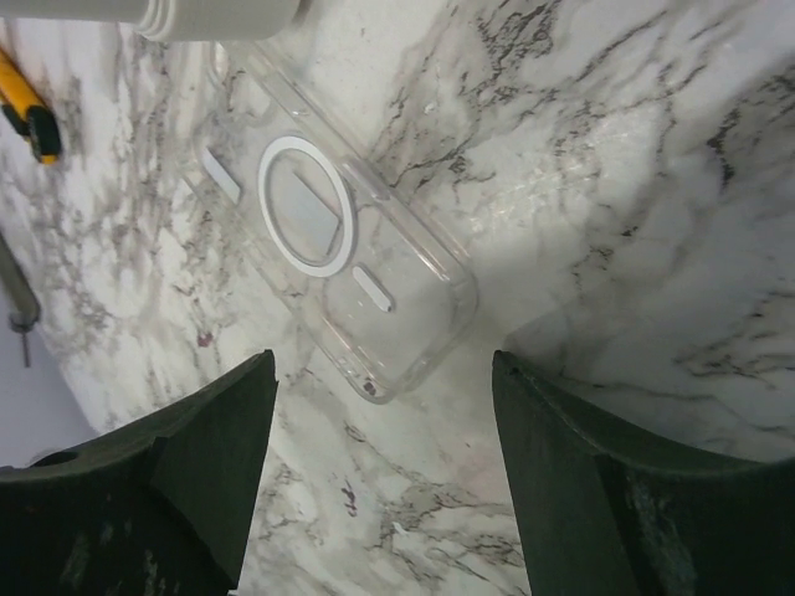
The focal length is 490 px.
the yellow utility knife seen at 31,118 lateral position vs fingertips: Left 24 centimeters.
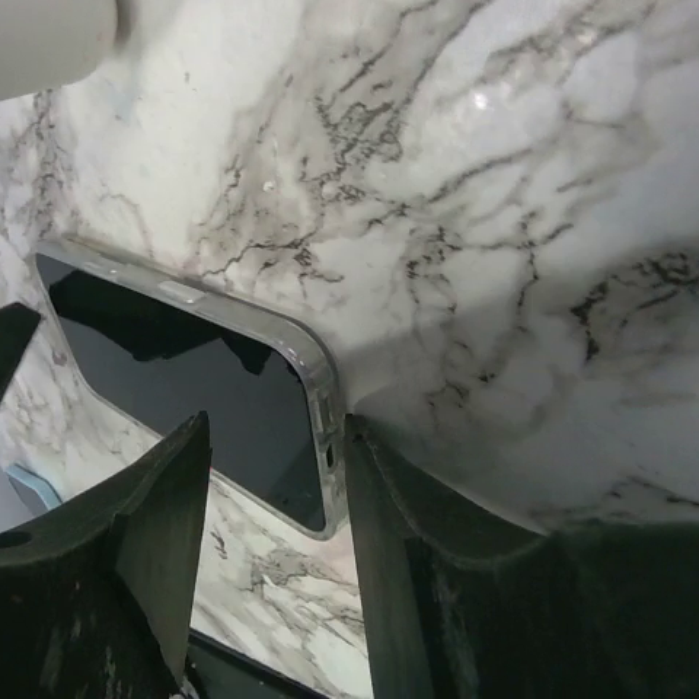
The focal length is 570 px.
the phone seen at 166,348 lateral position vs fingertips: Left 4 centimeters.
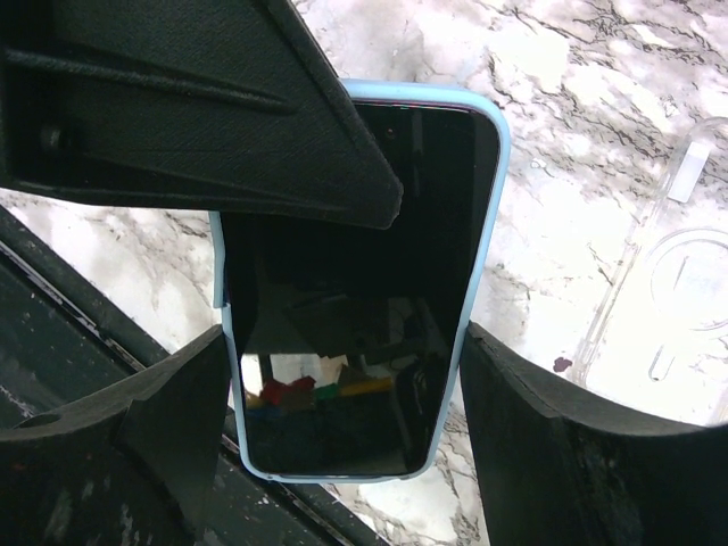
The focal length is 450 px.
the light blue case seen at 382,91 lateral position vs fingertips: Right 1 centimeter.
